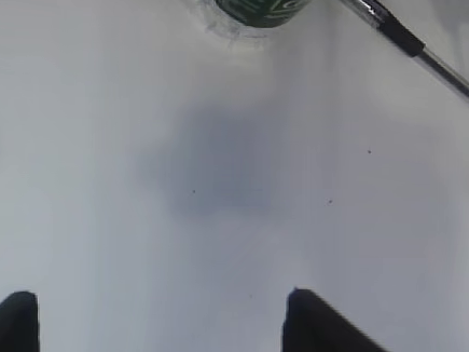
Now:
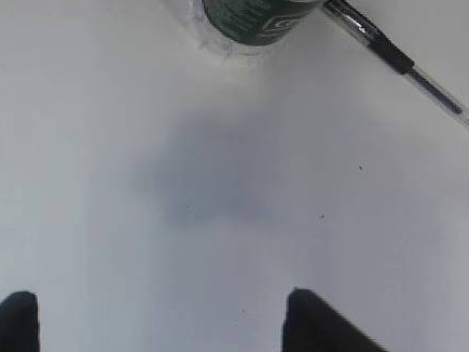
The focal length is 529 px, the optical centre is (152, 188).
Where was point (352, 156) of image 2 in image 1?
[360, 140]
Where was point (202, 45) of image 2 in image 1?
[208, 29]
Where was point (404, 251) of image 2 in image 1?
[414, 235]
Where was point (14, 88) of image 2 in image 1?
[20, 73]
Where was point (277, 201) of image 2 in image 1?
[285, 186]
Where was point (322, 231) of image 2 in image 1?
[331, 216]
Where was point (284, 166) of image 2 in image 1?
[291, 151]
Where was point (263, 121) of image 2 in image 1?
[271, 105]
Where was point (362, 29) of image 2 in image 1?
[372, 11]
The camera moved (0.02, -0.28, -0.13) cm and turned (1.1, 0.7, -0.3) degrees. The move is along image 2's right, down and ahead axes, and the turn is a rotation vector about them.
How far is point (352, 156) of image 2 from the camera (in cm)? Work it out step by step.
Match in image 1: (360, 140)
Lens distortion: small
Corrected for the turn = (360, 140) rotated by (-1.1, -0.7, 0.3) degrees = (352, 151)
Disparity in y = 151 − 156 = -5 px, too small to triangulate
Depth ≈ 33.1 cm
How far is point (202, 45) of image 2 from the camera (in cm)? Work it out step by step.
Match in image 1: (208, 29)
Lens distortion: small
Corrected for the turn = (208, 29) rotated by (-1.1, -0.7, 0.3) degrees = (202, 40)
Disparity in y = 40 − 45 = -5 px, too small to triangulate
Depth ≈ 31.9 cm
